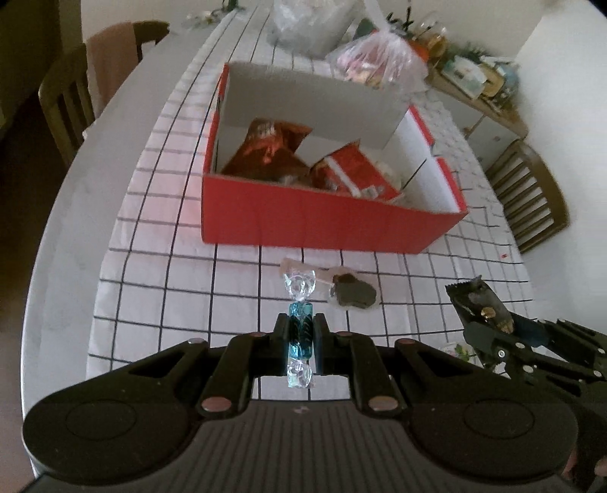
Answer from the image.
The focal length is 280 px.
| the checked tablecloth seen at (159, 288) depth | 25.2 cm |
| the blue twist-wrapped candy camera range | 12.5 cm |
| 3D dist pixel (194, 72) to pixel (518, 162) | 122.1 cm |
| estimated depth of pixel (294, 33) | 52.7 cm |
